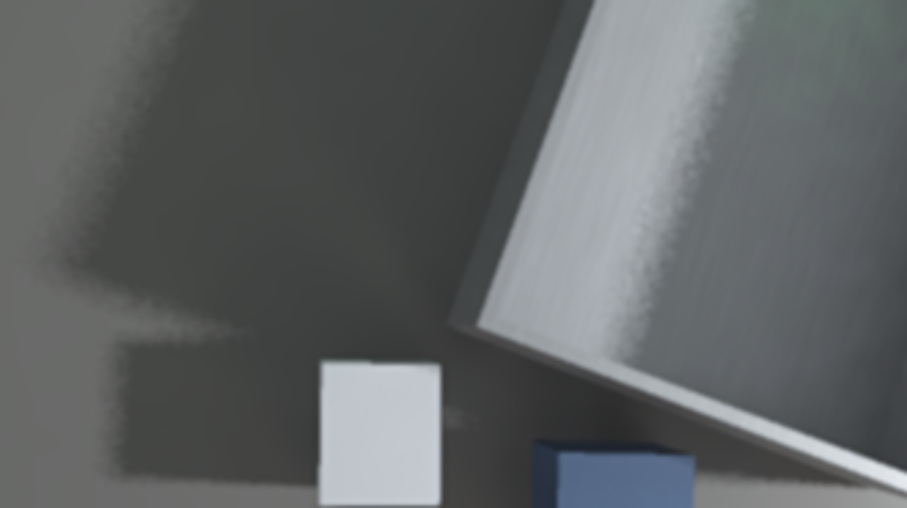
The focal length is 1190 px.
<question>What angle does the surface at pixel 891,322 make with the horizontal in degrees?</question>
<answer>around 0 degrees</answer>
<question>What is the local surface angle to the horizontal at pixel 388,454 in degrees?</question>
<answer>around 0 degrees</answer>
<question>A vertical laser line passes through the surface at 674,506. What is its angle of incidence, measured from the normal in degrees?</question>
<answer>around 0 degrees</answer>
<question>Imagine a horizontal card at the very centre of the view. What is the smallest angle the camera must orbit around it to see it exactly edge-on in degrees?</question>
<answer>around 82 degrees</answer>
